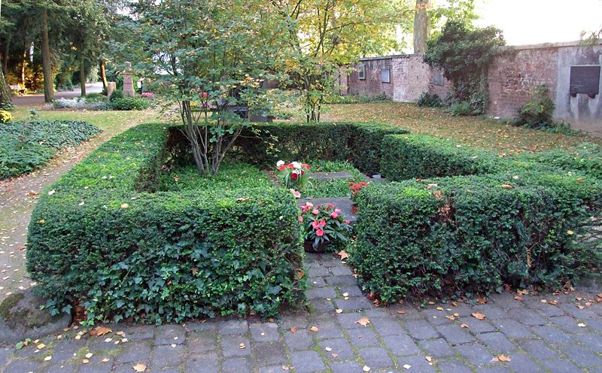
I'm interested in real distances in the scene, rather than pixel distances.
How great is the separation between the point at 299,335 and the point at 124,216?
145cm

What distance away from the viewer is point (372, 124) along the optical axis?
8.64 m

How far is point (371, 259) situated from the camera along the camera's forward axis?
3469mm

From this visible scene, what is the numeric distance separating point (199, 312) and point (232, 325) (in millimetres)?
260

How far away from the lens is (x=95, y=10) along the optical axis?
17.3 metres

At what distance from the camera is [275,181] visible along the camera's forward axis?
302 inches

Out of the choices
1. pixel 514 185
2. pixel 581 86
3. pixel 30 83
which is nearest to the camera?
pixel 514 185

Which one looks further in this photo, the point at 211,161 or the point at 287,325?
the point at 211,161

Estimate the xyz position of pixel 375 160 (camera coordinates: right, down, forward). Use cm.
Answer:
(135, -47, 813)

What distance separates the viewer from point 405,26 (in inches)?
1028

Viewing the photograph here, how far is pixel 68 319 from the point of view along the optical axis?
10.4 feet

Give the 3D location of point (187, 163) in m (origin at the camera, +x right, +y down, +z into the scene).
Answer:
(-2.09, -0.42, 8.26)

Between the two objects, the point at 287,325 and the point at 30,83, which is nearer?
the point at 287,325

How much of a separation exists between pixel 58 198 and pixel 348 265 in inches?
99.7

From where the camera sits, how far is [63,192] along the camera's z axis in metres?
3.58

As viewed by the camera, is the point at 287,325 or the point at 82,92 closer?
the point at 287,325

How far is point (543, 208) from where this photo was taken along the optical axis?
11.5ft

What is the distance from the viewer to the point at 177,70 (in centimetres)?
661

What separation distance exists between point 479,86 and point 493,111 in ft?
3.96

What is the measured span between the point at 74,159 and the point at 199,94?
4.43 m

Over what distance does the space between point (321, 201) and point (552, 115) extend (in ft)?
30.5

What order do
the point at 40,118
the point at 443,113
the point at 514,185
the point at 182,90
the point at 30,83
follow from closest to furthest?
the point at 514,185 → the point at 182,90 → the point at 40,118 → the point at 443,113 → the point at 30,83

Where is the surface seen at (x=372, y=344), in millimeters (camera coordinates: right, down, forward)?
(473, 1042, 2939)
